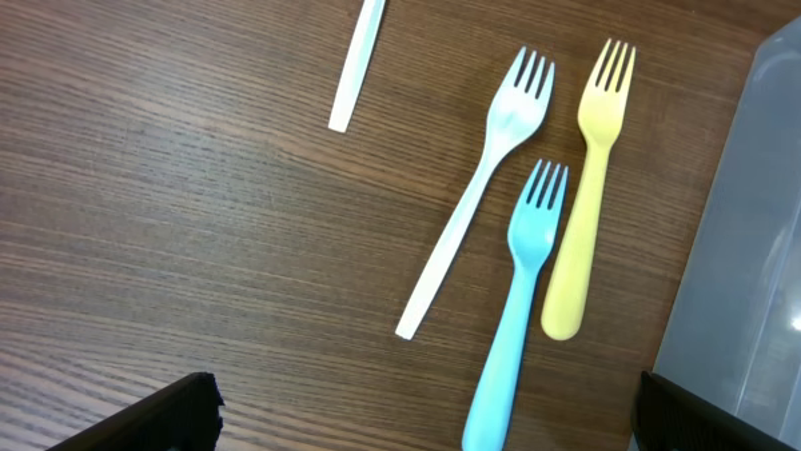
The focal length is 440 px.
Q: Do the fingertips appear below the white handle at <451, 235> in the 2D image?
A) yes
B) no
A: A
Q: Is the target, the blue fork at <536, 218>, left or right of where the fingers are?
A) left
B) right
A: B
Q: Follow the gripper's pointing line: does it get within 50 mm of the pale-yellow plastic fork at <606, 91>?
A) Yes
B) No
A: B
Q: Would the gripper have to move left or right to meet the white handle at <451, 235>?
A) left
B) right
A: B
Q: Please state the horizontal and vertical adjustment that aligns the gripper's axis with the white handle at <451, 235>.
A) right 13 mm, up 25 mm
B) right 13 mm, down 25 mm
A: B
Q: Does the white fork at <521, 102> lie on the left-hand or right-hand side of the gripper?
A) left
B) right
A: B
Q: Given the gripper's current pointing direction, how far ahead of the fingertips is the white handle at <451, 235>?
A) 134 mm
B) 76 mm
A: A
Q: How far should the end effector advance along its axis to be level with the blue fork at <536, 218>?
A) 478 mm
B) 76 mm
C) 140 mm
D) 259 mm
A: C
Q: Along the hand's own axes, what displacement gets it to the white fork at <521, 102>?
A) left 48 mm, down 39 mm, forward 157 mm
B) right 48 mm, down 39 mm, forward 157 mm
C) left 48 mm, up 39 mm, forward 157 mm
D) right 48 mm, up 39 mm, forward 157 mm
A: D
